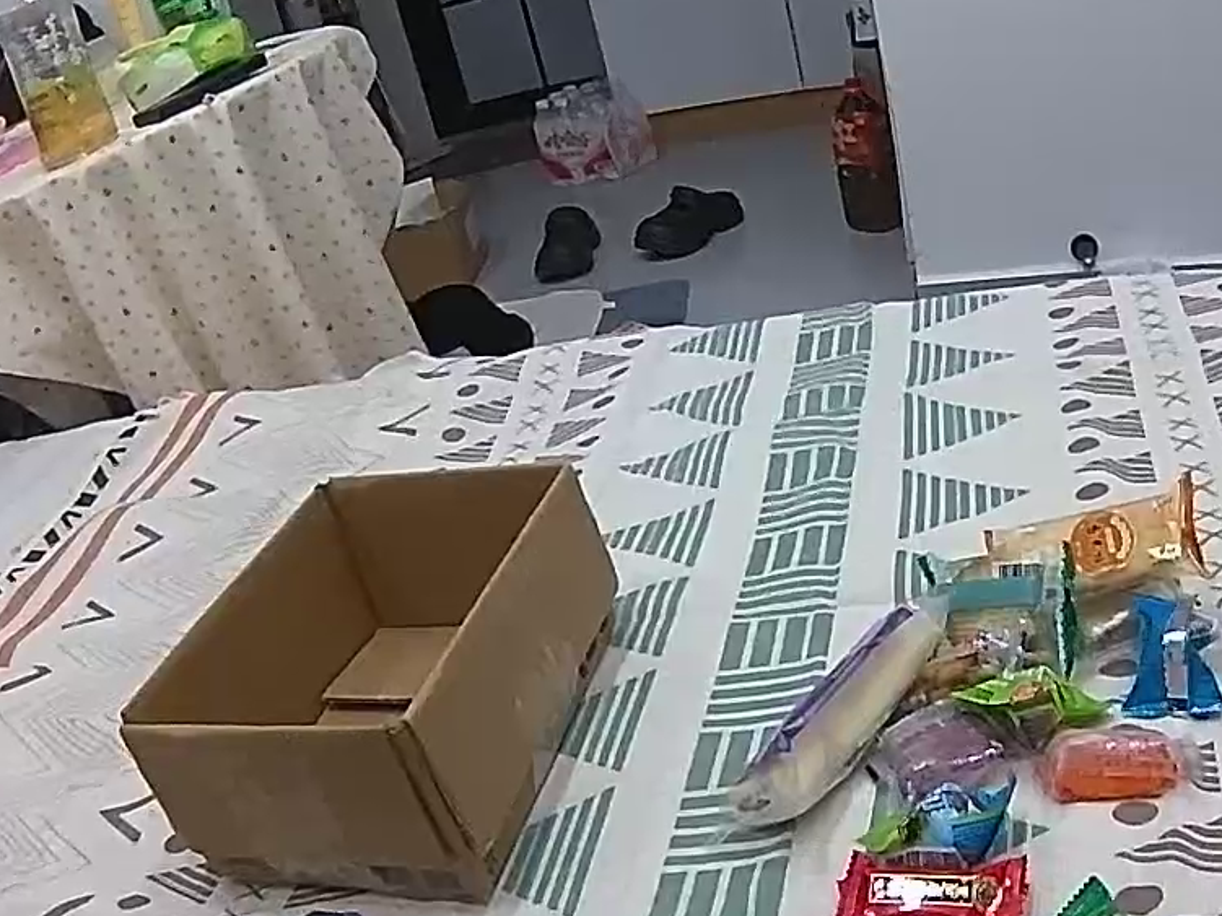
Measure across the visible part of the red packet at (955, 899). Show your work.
Actual size: about 7.0 cm
Edge pixels: (839, 897), (1028, 901)
Apparent size = sqrt((1028 - 839)^2 + (901 - 897)^2) = 189 px
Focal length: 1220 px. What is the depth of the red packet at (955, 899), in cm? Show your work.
Distance from the camera = focal length * actual size / apparent size = 1220 * 7.0 / 189 = 45.2 cm
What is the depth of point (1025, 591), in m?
0.517
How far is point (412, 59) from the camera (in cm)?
332.2
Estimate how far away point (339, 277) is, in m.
1.204
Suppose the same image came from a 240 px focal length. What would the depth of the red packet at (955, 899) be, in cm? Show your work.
Distance from the camera = focal length * actual size / apparent size = 240 * 7.0 / 189 = 8.9 cm
